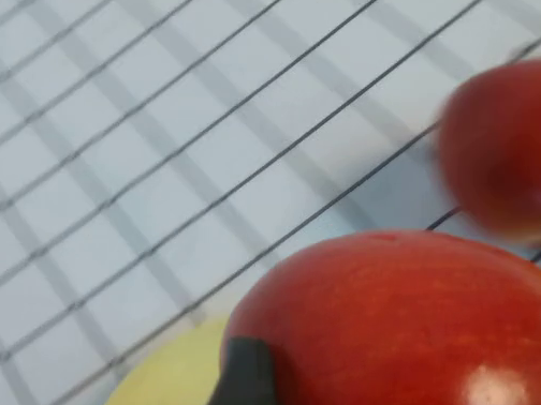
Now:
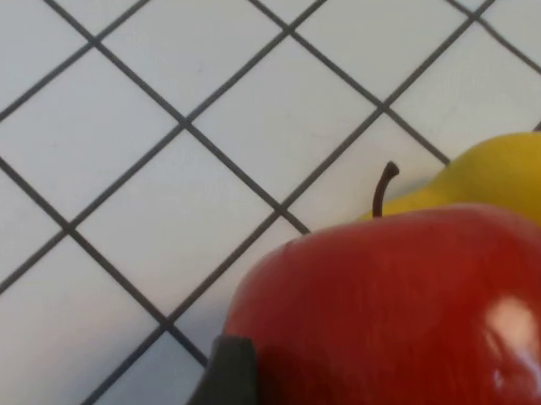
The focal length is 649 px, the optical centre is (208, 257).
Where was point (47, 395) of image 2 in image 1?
[383, 155]
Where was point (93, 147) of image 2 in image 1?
[422, 28]
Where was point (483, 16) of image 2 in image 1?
out of view
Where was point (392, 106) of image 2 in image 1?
out of view
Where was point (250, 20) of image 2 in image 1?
out of view
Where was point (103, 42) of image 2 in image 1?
out of view
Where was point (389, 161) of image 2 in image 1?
out of view
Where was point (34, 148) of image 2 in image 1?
[387, 28]
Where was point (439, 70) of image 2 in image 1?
out of view
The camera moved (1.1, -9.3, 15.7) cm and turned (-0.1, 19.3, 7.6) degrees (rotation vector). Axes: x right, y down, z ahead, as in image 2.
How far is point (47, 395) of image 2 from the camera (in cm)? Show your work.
Same point in image 1: (383, 155)
Lens distortion: small
With the camera's turn undone = (383, 155) rotated by (0.1, -19.3, -7.6) degrees = (146, 149)
Shift in y = 149 - 395 = -246 px
Pixels from centre = 149 - 257 = -108 px
Depth = (focal length × move down - pixels from centre × move ahead) / shift = (649 × (-9.3) - (-108) × 15.7) / (-246) = (-6035.7 - (-1695.6)) / (-246) = -4340.1 / (-246) = 17.6 cm
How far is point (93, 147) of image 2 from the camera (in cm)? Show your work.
Same point in image 1: (422, 28)
Lens distortion: small
With the camera's turn undone = (422, 28) rotated by (0.1, -19.3, -7.6) degrees = (166, 26)
Shift in y = 26 - 147 = -121 px
Pixels from centre = 26 - 257 = -231 px
Depth = (focal length × move down - pixels from centre × move ahead) / shift = (649 × (-9.3) - (-231) × 15.7) / (-121) = (-6035.7 - (-3626.7)) / (-121) = -2409 / (-121) = 19.9 cm
